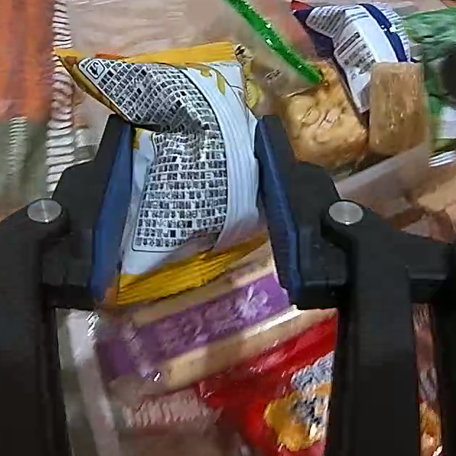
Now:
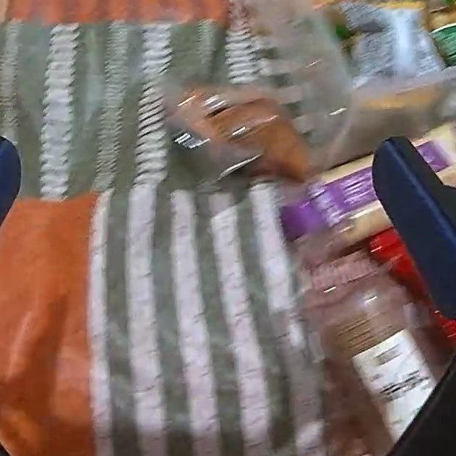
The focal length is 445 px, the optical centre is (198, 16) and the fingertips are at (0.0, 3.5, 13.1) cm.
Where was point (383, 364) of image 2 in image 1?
out of view
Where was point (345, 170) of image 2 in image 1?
[163, 310]
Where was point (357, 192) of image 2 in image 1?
[173, 338]
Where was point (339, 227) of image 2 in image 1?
[151, 376]
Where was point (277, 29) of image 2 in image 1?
[101, 123]
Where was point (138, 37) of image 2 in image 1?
out of view
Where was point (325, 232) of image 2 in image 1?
[137, 380]
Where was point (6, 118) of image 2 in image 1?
out of view
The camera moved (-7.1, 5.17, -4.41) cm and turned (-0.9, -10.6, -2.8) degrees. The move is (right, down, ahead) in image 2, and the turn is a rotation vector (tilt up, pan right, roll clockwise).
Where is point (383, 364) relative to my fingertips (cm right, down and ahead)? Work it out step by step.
In image 1: out of view, so can't triangulate
Depth ≈ 13.6 cm
Right of the camera ≈ 8.0 cm
Down from the camera ≈ 15.2 cm
Offset = (right, down, depth) - fingertips = (8.0, 15.2, 13.6) - (0.0, 3.5, 13.1) = (8.0, 11.7, 0.5) cm
If I closed now, would that point be between the fingertips? no
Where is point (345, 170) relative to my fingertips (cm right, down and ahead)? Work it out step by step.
In image 1: (163, 310)
Lens distortion: too large to triangulate
Depth ≈ 22.4 cm
Right of the camera ≈ 8.0 cm
Down from the camera ≈ 8.5 cm
Offset = (right, down, depth) - fingertips = (8.0, 8.5, 22.4) - (0.0, 3.5, 13.1) = (8.0, 5.0, 9.3) cm
If I closed now, would that point be between the fingertips? no
